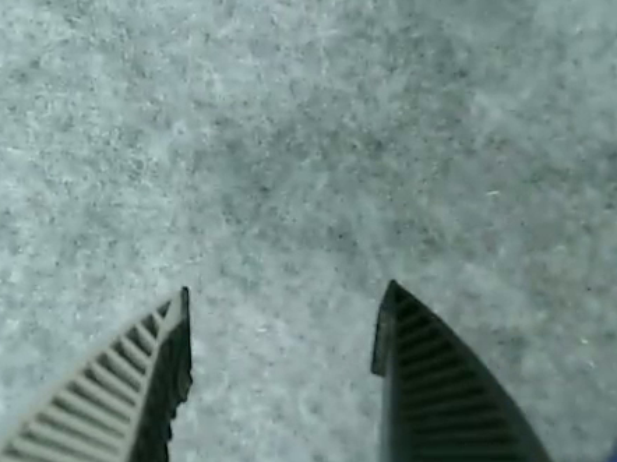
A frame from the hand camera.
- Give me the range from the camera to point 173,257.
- 17.1 centimeters
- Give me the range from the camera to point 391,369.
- 10.9 centimeters
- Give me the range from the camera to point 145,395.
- 9.6 centimeters
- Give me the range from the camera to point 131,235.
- 17.0 centimeters
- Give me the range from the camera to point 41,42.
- 16.4 centimeters
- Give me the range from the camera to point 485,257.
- 17.0 centimeters
